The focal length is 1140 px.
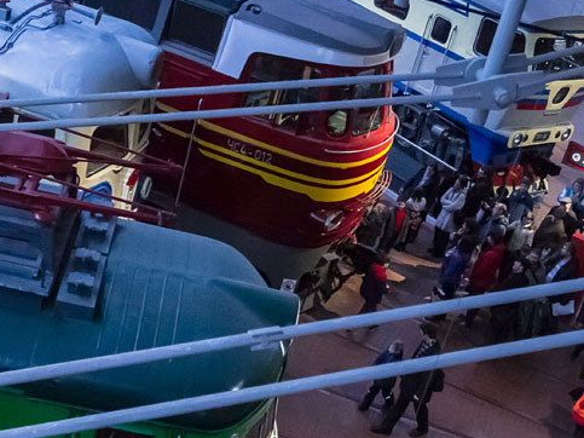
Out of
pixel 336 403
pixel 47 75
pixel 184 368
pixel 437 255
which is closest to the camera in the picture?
pixel 184 368

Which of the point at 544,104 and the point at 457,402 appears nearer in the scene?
the point at 457,402

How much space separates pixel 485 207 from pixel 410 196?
1.45 meters

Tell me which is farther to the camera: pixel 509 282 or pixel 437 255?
pixel 437 255

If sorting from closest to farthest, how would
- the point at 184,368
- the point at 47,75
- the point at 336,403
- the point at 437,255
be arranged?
the point at 184,368 < the point at 47,75 < the point at 336,403 < the point at 437,255

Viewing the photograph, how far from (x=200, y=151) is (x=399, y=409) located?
149 inches

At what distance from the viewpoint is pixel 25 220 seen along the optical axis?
7341 mm

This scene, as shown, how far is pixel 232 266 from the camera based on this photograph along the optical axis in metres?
7.89

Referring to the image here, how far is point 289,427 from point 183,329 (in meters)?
4.76

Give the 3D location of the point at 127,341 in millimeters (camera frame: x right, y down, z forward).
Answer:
(-1021, 764, 7115)

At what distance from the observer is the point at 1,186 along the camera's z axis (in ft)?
24.2

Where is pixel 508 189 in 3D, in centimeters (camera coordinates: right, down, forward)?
(336, -46, 1762)

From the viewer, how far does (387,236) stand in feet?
51.0

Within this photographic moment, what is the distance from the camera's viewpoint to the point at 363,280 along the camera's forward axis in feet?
46.1

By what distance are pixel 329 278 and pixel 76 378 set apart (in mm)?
7515

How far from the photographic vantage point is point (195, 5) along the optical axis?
13167 mm

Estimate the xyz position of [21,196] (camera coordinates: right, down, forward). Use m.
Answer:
(-1.72, -0.14, 7.30)

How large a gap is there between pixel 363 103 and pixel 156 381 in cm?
308

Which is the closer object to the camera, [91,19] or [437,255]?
[91,19]

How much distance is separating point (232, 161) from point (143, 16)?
2050mm

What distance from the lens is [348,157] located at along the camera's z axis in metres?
13.2

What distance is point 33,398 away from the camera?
6973 mm

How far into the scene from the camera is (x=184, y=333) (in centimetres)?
721
